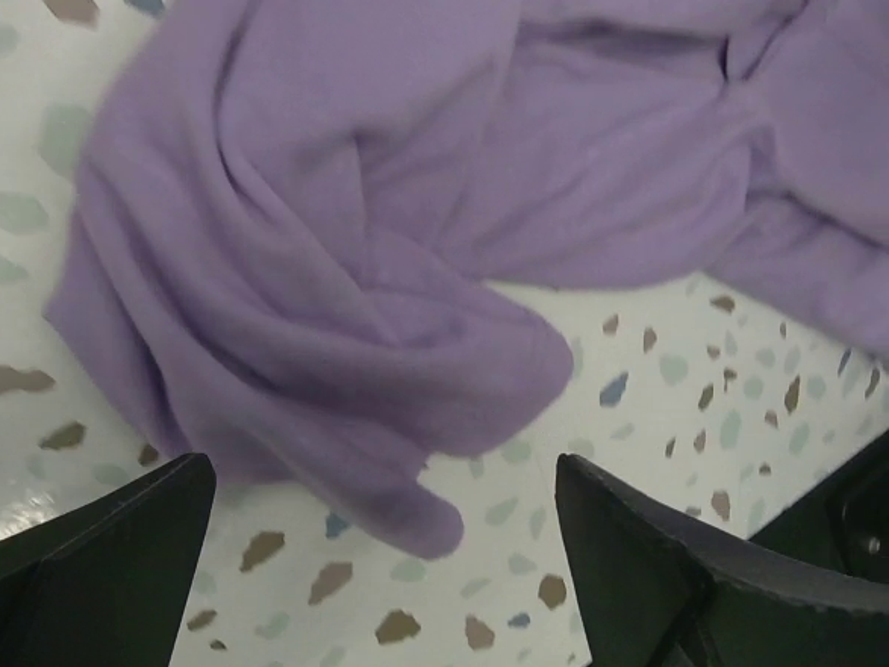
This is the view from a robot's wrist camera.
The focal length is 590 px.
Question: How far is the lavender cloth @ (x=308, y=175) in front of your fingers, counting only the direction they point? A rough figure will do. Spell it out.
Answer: Seven centimetres.

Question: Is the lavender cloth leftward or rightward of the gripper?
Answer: Left.

